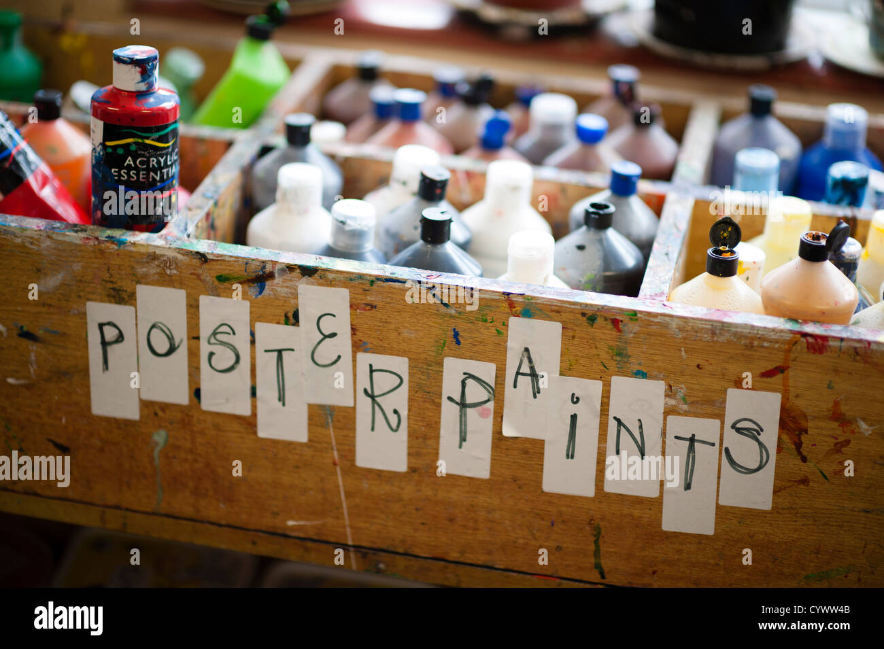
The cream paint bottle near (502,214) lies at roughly 1.26 metres from the camera.
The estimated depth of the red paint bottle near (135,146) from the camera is 1.13 metres.
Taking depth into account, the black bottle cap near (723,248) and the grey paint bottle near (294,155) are 0.40 metres apart.
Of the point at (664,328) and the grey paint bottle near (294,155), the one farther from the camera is the grey paint bottle near (294,155).
